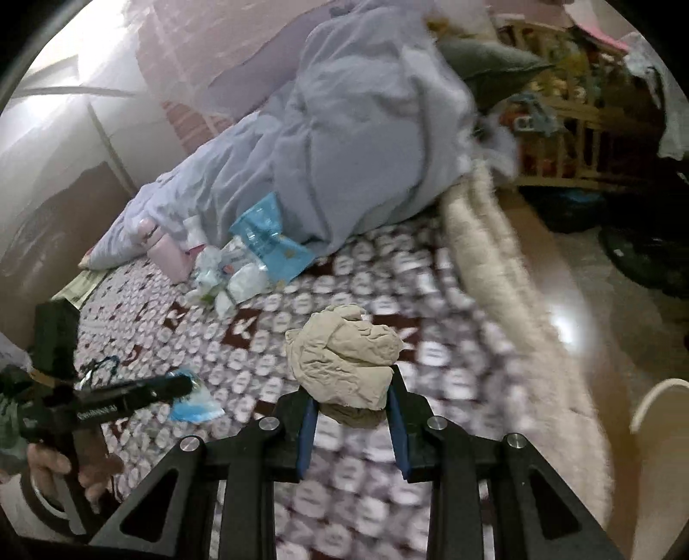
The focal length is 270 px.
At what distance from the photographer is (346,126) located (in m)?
0.231

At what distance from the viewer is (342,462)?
0.556 feet

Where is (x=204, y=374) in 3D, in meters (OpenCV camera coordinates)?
(-0.179, 0.087, 0.292)

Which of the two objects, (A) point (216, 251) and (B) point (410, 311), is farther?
(A) point (216, 251)

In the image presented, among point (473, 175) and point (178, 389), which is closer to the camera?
point (178, 389)

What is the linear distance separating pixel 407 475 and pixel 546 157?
1.035 meters

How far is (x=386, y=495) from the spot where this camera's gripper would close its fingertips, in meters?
0.094

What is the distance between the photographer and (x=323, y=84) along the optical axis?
227 millimetres

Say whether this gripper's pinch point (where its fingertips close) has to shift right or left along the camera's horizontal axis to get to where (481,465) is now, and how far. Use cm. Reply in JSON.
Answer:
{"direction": "right", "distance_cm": 3.7}

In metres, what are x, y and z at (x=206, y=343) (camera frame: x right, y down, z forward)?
(-0.194, 0.052, 0.328)

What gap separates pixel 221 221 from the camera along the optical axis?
381 millimetres

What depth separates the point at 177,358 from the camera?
33.1 cm

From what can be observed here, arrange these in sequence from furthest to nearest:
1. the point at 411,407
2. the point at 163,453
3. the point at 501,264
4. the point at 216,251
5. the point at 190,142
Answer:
the point at 190,142 → the point at 216,251 → the point at 163,453 → the point at 501,264 → the point at 411,407

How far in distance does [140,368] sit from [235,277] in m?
0.244

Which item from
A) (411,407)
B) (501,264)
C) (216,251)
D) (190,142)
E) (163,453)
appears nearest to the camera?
(411,407)

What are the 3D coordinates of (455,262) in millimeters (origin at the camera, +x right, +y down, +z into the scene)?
(98, -39, 225)

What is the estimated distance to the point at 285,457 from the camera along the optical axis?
0.218 feet

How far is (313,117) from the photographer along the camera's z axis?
0.816 feet

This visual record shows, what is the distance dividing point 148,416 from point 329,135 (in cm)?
41.8

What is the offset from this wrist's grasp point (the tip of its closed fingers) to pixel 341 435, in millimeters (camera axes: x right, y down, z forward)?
(-5, 61, 54)

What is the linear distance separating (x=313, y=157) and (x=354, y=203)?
0.073m

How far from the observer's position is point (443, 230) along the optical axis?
9.83 inches

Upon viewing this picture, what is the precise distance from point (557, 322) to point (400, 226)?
8.39 inches

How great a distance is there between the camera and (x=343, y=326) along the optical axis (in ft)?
0.379

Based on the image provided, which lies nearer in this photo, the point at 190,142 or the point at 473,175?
the point at 473,175

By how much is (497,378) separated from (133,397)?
0.251 meters

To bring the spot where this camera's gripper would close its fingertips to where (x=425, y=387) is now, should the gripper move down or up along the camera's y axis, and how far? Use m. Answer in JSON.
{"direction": "down", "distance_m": 0.024}
